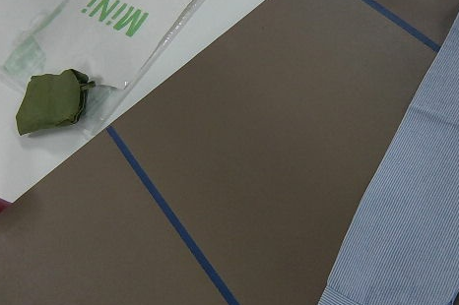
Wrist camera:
Operator: What would you say the width of the green pouch is (cm)?
Robot: Close to 12.6 cm.
Operator: How far back from the lens is the green pouch (cm)?
Robot: I'd estimate 79.5 cm.
